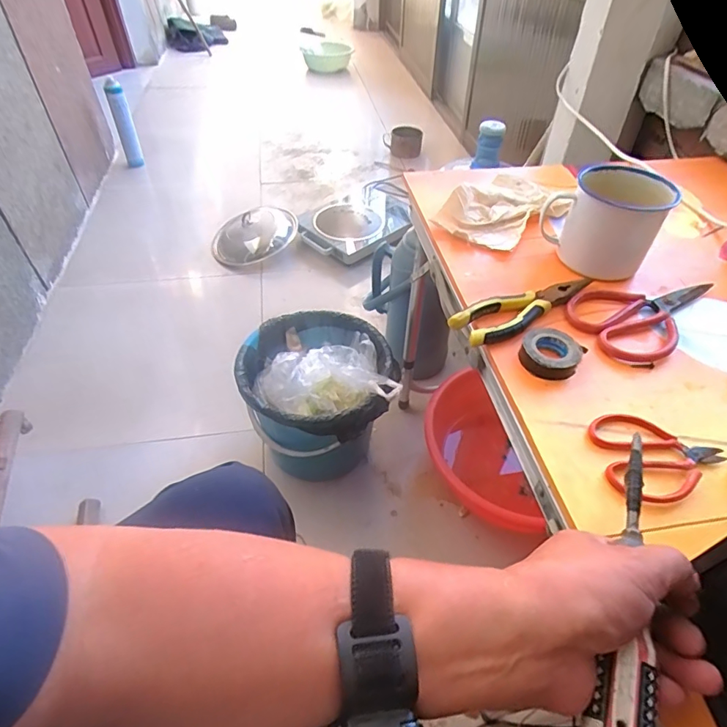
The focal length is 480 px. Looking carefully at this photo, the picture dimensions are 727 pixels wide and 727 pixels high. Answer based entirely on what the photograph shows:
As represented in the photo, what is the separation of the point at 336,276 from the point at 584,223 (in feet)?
3.150

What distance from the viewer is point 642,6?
0.777m

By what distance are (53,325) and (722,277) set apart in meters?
1.520

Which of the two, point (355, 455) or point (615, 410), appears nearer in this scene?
point (615, 410)

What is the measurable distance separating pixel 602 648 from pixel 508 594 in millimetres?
53

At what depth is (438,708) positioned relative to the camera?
230mm

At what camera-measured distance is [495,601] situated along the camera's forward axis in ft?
0.783

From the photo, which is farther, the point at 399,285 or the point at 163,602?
the point at 399,285

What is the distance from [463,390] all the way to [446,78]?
1.517m

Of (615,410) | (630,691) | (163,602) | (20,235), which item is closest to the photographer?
(163,602)

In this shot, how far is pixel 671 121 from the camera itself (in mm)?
837

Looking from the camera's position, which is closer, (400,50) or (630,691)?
(630,691)

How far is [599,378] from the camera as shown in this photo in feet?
1.485

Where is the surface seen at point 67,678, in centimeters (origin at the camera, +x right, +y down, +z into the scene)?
(-11.9, 12.7, 19.2)

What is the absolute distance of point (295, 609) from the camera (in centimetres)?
22.5

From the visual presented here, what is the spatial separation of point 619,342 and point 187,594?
44.9cm

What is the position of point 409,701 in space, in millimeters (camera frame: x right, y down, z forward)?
(21, 157, 222)

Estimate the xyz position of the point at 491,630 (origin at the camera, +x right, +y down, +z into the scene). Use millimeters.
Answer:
(63, 131, 233)

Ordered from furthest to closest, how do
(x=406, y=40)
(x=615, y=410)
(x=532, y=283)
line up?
(x=406, y=40) → (x=532, y=283) → (x=615, y=410)

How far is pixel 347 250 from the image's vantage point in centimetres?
143.9

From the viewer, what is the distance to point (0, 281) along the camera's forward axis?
1202mm

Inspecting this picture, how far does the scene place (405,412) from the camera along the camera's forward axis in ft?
3.568

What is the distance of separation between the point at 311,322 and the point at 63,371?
783 millimetres
